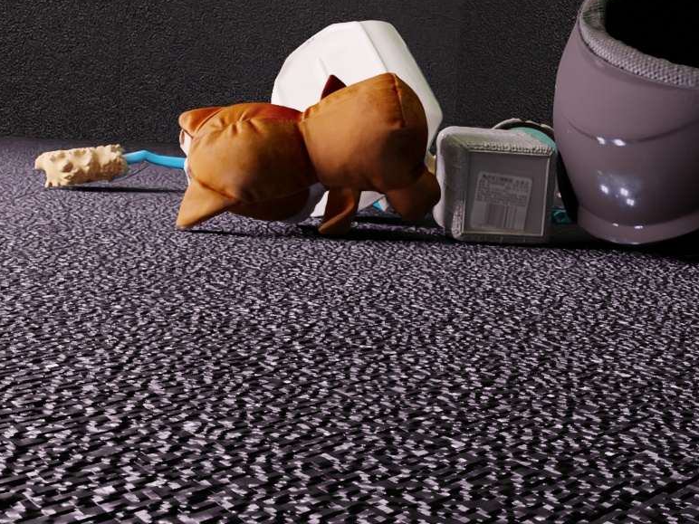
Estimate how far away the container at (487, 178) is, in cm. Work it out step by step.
Edges: (437, 179), (555, 179)
Physical size ≈ 9.9 cm
Size in the image = 555 - 437 = 118 px
Focal length ≈ 830 px
Distance = focal length × physical size / size in the image = 830 × 9.9 / 118 = 69.6 cm
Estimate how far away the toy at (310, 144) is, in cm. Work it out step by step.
Edges: (177, 223), (435, 177)
Physical size ≈ 20.7 cm
Size in the image = √((435 - 177)² + (223 - 177)²) = 262 px
Distance = focal length × physical size / size in the image = 830 × 20.7 / 262 = 65.6 cm
